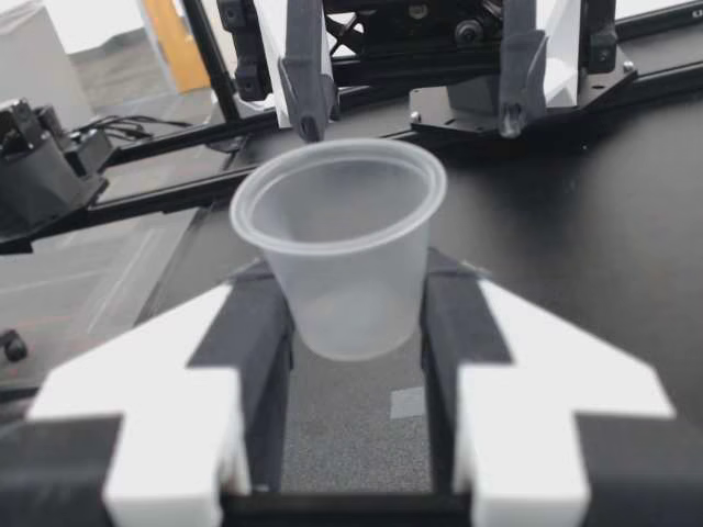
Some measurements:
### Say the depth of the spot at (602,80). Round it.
58cm.

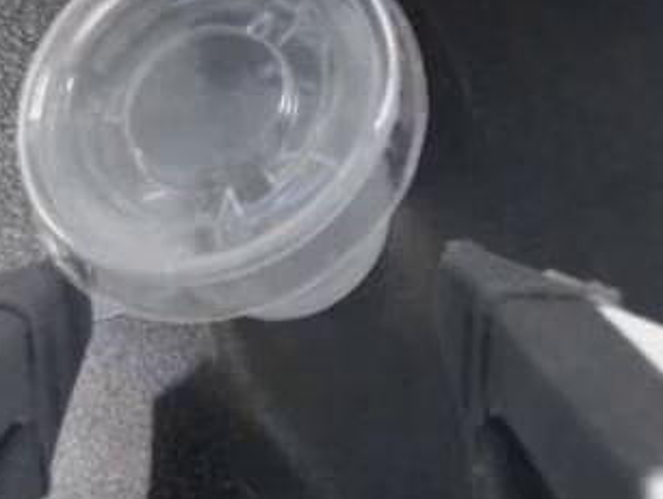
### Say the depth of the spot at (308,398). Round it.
15cm.

